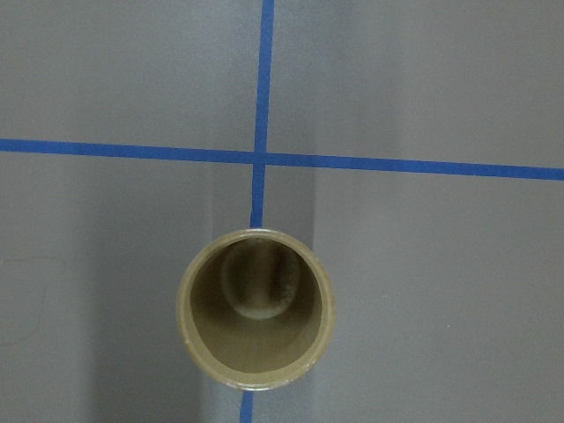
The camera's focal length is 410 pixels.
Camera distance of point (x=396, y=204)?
Roughly 13.4 inches

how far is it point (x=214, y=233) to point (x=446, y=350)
Roughly 8.5 inches

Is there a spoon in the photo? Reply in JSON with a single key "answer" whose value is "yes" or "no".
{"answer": "no"}

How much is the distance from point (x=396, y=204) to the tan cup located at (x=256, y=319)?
Roughly 5.8 inches

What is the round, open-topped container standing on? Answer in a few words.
a gray surface with blue lines

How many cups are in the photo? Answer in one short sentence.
There is one cup.

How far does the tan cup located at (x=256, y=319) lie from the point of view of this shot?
Roughly 12.8 inches

